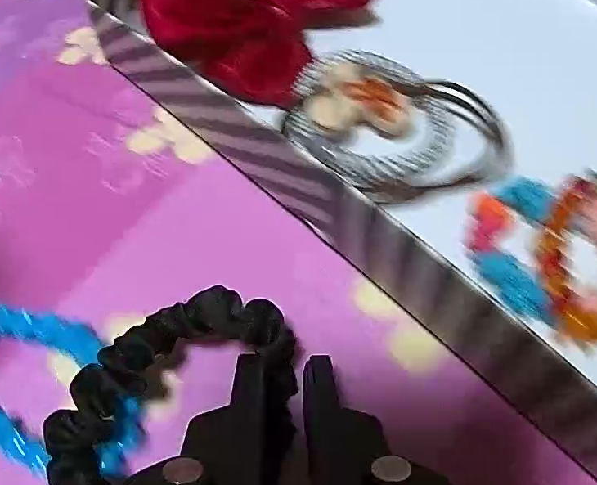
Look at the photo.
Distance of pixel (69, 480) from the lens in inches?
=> 4.2 inches
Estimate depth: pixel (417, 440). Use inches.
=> 4.8 inches
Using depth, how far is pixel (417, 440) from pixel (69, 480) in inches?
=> 3.5 inches
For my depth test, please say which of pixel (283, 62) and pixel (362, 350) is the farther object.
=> Pixel (283, 62)
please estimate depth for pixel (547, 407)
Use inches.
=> 4.2 inches
